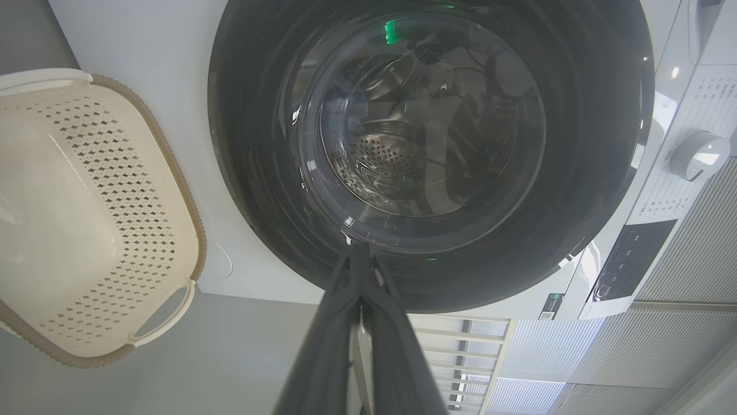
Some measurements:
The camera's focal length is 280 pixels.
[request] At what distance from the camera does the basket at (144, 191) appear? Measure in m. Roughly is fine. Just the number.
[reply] 0.38
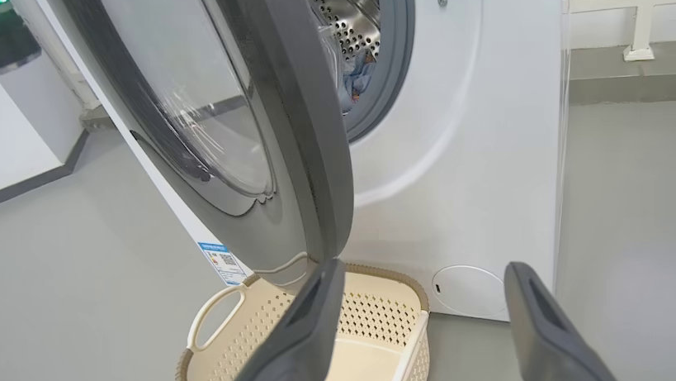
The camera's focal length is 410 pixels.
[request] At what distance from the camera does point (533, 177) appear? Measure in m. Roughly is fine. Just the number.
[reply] 0.36
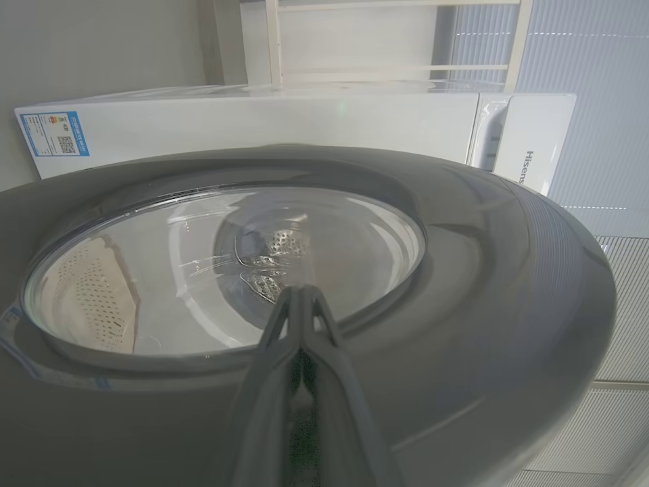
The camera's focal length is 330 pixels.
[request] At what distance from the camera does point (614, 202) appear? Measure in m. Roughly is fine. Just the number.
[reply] 1.18
